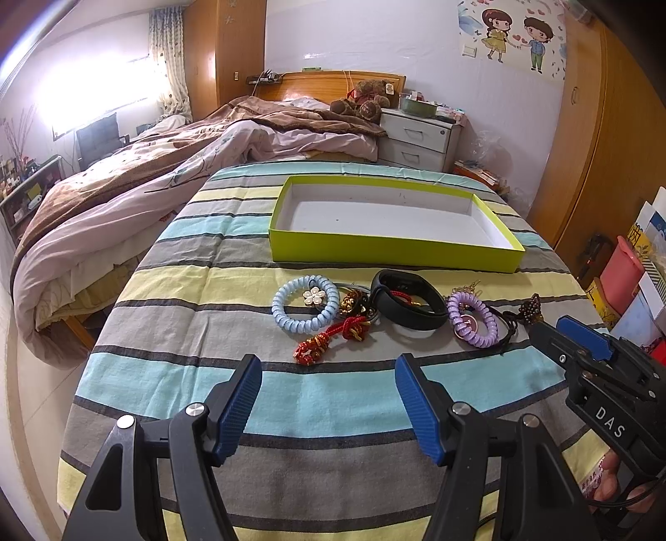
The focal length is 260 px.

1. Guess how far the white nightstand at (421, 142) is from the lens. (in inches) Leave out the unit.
43.9
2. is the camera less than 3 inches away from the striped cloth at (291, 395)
no
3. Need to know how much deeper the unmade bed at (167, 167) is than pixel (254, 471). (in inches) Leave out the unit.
21.6
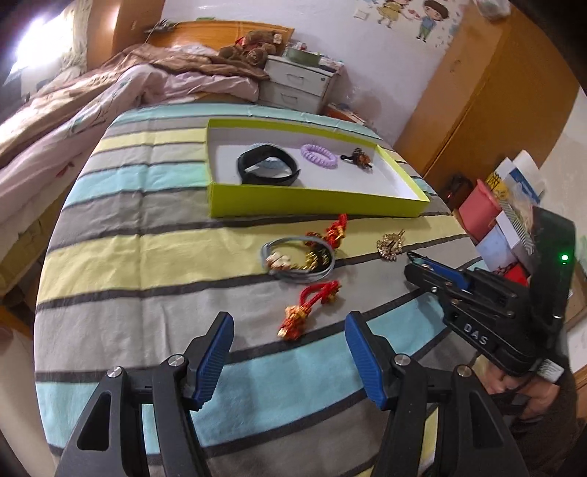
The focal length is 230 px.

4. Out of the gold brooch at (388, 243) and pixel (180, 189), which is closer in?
pixel (180, 189)
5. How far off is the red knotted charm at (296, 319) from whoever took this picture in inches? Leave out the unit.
5.4
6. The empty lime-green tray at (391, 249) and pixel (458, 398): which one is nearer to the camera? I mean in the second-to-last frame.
pixel (458, 398)
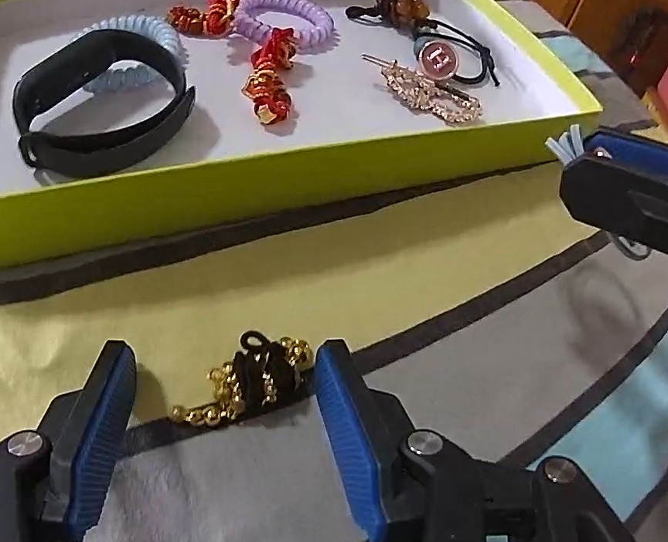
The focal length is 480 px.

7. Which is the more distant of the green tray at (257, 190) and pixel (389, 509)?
green tray at (257, 190)
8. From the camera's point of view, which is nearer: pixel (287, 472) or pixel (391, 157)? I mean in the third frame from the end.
pixel (287, 472)
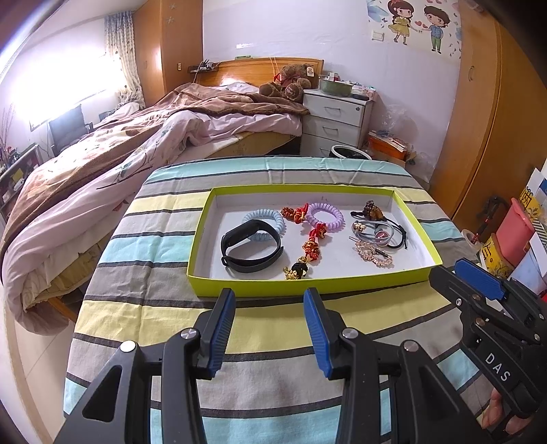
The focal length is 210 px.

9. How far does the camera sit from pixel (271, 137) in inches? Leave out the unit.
42.2
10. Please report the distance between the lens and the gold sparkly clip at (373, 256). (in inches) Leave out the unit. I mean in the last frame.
9.2
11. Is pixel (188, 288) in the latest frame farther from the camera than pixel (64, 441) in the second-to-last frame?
yes
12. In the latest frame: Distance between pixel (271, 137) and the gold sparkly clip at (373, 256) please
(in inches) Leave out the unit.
40.5
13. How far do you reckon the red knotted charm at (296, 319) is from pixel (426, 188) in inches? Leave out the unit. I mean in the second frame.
15.7
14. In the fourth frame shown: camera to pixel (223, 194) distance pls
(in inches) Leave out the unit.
11.2
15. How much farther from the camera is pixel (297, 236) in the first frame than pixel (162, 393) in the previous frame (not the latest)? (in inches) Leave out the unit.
4.0
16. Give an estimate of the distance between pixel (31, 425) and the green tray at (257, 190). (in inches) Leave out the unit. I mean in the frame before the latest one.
3.7
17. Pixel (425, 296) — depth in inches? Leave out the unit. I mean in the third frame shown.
6.2
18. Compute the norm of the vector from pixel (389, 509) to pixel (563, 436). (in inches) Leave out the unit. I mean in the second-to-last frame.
3.9
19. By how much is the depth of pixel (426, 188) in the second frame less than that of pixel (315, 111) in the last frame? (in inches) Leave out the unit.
29.0
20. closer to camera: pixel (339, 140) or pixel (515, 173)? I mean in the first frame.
pixel (339, 140)
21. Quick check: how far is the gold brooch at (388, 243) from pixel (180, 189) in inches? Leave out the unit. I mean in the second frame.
8.5
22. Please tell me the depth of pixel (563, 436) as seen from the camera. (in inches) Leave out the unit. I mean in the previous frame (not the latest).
5.6
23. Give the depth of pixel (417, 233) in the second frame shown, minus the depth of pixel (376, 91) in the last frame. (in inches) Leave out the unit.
-33.3
